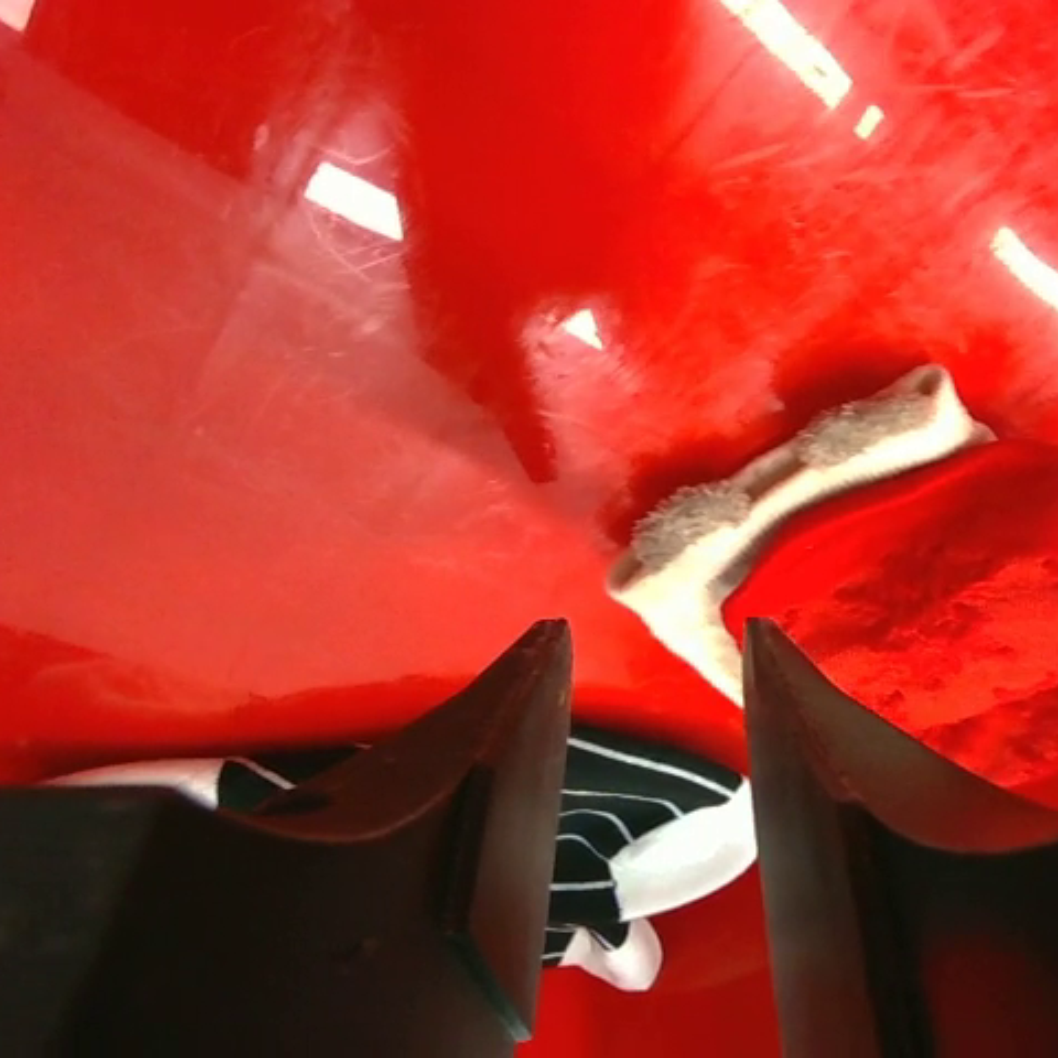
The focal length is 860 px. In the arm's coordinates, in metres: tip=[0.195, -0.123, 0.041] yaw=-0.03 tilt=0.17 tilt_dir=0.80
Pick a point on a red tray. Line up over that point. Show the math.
Red tray: at (263, 441)
Spot straight below the gripper: (644, 576)
Gap right in the picture ≈ -0.062 m
Gap up in the picture ≈ 0.031 m
Picture right, in the arm's axes = (cos(yaw), sin(yaw)) = (cos(-0.03), sin(-0.03)) = (1.000, -0.030)
Picture up, in the arm's axes = (-sin(yaw), cos(yaw)) = (0.030, 1.000)
Move = gap right × picture right + gap up × picture up = -0.062 × (1.000, -0.030) + 0.031 × (0.030, 1.000) = (-0.061, 0.033) m
Goal = tip + move = (0.195, -0.123) + (-0.061, 0.033) = (0.134, -0.090) m
Distance to move = √((-0.061)² + 0.033²) = 0.069 m
Lined up already (within 0.02 m)? 0.069 ≥ 0.02, so no
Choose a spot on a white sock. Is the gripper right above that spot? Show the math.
White sock: at (781, 474)
Spot straight below the gripper: (644, 576)
Gap right in the picture ≈ 0.026 m
Gap up in the picture ≈ 0.017 m
Picture right, in the arm's axes = (cos(yaw), sin(yaw)) = (cos(-0.03), sin(-0.03)) = (1.000, -0.030)
Picture up, in the arm's axes = (-sin(yaw), cos(yaw)) = (0.030, 1.000)
Move = gap right × picture right + gap up × picture up = 0.026 × (1.000, -0.030) + 0.017 × (0.030, 1.000) = (0.027, 0.016) m
Goal = tip + move = (0.195, -0.123) + (0.027, 0.016) = (0.222, -0.107) m
Distance to move = √(0.027² + 0.016²) = 0.031 m
Lined up (within 0.02 m)? 0.031 ≥ 0.02, so no
